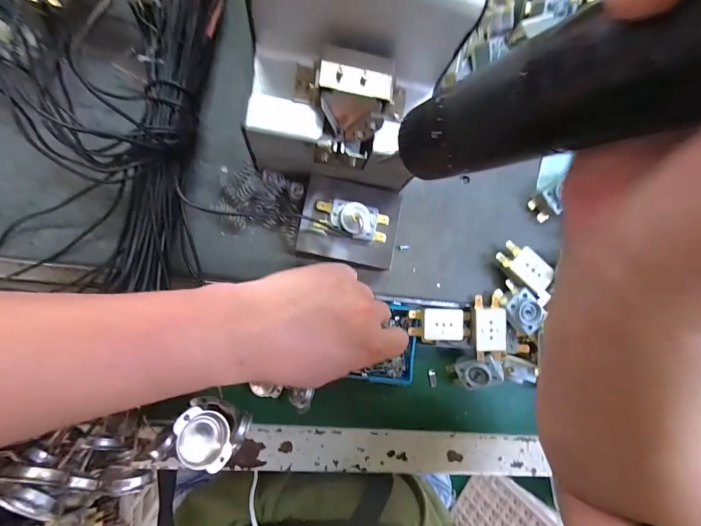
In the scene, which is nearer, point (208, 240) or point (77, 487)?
point (77, 487)

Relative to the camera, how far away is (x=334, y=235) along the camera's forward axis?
274 millimetres

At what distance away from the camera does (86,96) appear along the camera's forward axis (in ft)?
0.86

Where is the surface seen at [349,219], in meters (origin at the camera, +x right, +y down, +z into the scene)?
(-0.001, -0.034, 0.257)

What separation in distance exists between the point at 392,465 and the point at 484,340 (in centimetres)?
14.9

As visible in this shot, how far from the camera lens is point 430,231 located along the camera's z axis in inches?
12.23

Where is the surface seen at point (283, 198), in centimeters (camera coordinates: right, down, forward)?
(-5.6, -5.5, 27.8)

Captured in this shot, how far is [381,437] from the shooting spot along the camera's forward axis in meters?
0.32

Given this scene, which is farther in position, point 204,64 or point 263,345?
point 204,64

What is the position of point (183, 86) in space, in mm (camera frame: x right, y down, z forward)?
(-131, -138, 258)

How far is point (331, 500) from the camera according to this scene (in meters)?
0.31

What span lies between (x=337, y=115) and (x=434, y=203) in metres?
0.14

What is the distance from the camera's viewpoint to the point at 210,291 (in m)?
0.18

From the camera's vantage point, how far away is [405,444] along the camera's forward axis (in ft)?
1.05

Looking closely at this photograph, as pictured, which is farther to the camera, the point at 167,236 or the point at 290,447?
the point at 290,447

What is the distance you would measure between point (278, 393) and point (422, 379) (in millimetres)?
141

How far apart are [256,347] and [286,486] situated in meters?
0.21

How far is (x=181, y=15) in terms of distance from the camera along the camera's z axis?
26.0 centimetres

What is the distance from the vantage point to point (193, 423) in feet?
0.61

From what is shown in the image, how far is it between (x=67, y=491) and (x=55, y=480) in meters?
0.02

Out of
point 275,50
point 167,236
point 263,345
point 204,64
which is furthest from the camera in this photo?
point 204,64

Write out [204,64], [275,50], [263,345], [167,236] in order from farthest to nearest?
1. [204,64]
2. [167,236]
3. [275,50]
4. [263,345]

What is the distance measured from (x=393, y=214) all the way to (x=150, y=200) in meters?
0.18
